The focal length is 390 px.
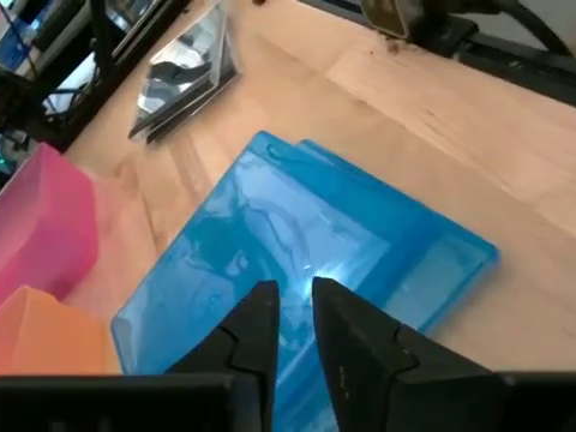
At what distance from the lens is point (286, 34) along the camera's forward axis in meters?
0.351

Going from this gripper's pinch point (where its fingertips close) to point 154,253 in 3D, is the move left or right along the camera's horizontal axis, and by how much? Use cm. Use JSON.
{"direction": "left", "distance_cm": 11.1}

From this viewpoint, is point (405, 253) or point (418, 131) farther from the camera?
point (418, 131)

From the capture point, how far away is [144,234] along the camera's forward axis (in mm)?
333

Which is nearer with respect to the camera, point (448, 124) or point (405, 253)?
point (405, 253)

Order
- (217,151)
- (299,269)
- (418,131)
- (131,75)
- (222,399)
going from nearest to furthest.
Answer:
(222,399)
(299,269)
(418,131)
(217,151)
(131,75)

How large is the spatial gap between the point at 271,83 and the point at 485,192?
20.5 cm

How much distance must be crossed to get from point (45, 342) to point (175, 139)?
0.218 m

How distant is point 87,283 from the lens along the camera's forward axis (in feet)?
1.160

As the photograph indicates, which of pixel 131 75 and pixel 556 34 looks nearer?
pixel 556 34

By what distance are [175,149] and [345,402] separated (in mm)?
334

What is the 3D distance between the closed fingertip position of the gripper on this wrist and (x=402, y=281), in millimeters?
79

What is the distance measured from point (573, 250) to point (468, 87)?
101 millimetres

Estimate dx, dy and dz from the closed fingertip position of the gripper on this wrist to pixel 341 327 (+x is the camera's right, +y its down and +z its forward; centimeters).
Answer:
(1.0, 0.3, -2.9)

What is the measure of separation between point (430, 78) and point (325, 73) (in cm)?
8.4

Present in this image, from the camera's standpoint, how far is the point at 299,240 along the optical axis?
192mm

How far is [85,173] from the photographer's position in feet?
1.618

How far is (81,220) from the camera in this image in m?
0.384

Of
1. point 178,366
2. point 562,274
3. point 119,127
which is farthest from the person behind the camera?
point 119,127

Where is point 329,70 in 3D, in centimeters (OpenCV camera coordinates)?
(2.9, -10.6, 28.7)

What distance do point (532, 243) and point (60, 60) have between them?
0.884 meters

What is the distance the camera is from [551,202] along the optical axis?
0.162m

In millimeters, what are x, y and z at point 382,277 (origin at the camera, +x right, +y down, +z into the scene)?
(39, 26, 168)

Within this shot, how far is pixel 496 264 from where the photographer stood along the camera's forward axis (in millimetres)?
162

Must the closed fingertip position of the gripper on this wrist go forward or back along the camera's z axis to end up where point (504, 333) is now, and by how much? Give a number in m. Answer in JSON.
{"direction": "forward", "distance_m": 0.039}

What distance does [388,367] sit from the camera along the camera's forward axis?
6.1 cm

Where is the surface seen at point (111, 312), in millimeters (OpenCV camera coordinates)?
(-145, 79, 306)
